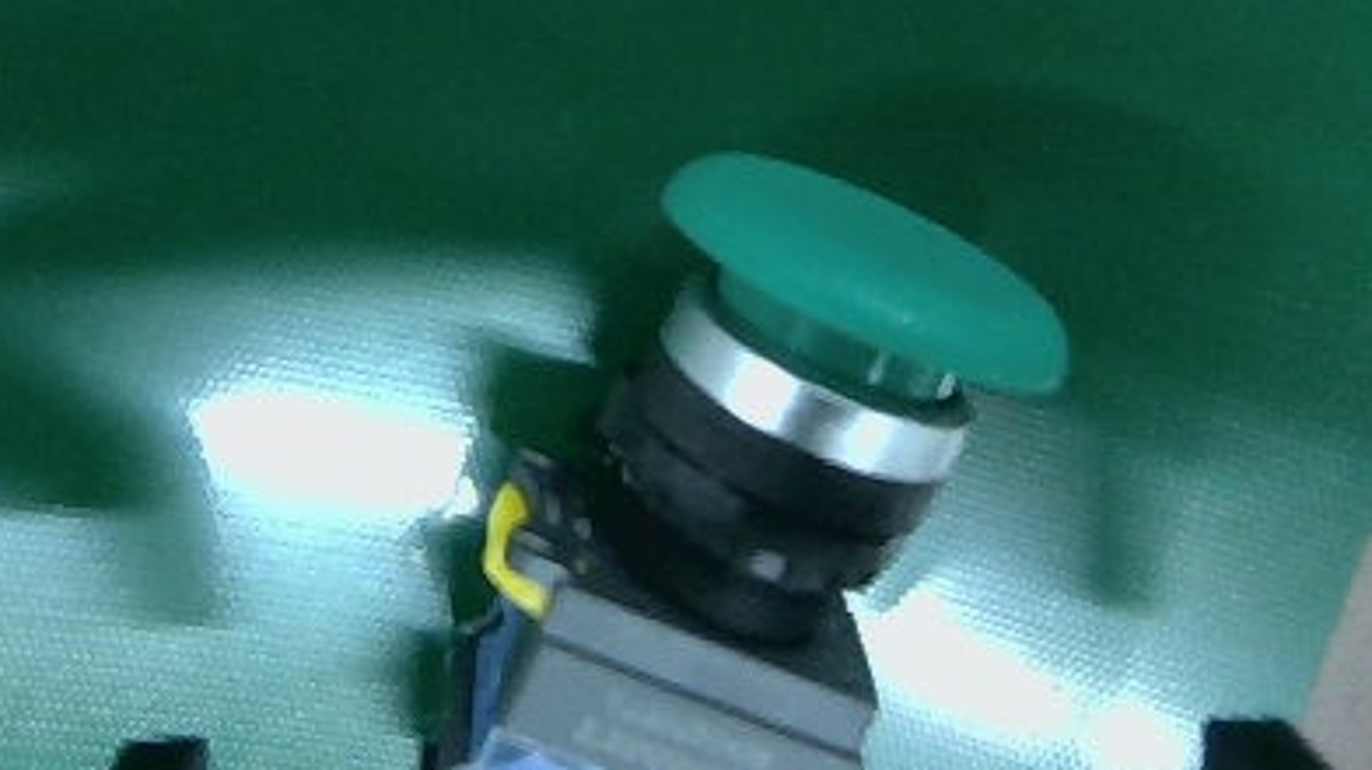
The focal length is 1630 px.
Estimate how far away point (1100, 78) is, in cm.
16.0
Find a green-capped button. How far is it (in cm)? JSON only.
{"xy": [841, 281], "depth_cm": 13.4}
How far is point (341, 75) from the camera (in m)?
0.157
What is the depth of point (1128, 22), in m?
0.159
